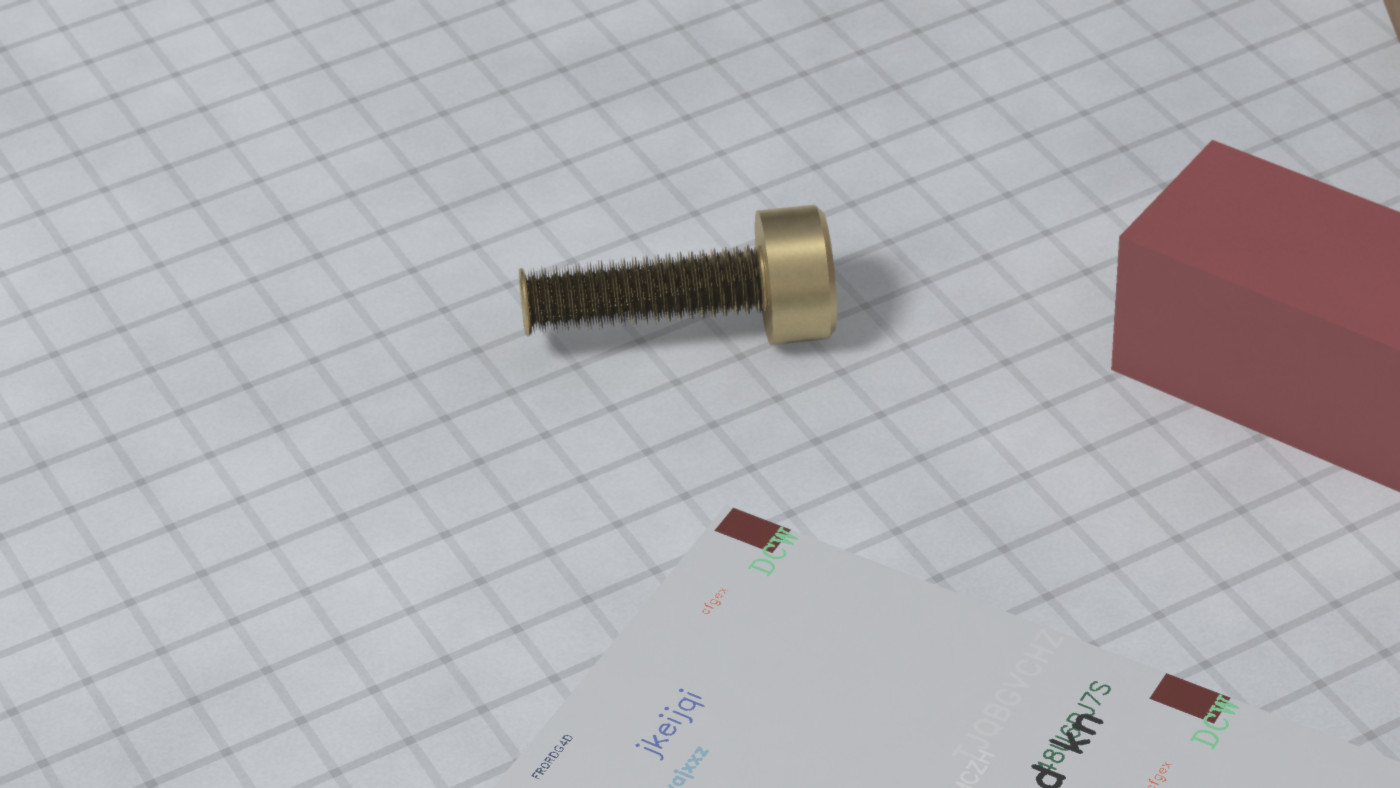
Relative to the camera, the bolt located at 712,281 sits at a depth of 80.8 centimeters.
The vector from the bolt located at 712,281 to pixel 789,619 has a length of 11.2 centimeters.
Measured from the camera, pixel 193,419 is 80.8 centimeters away.
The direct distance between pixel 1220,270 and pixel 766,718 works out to 15.1 centimeters.
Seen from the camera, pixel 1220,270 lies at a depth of 77.5 centimeters.
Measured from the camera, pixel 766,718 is 70.3 centimeters away.
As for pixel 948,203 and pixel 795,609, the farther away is pixel 948,203.
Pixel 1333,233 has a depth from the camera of 78.3 centimeters.
